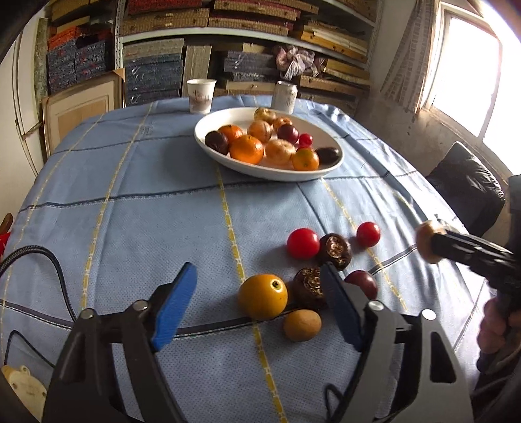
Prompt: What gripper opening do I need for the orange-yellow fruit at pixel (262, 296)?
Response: 3.7 cm

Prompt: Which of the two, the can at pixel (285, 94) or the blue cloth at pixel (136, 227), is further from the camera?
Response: the can

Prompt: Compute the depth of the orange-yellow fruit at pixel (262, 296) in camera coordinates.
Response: 13.2 cm

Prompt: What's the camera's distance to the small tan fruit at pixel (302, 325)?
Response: 13.0 cm

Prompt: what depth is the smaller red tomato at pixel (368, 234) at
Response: 20.6 cm

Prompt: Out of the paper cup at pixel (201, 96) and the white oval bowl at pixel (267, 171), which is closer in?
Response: the white oval bowl

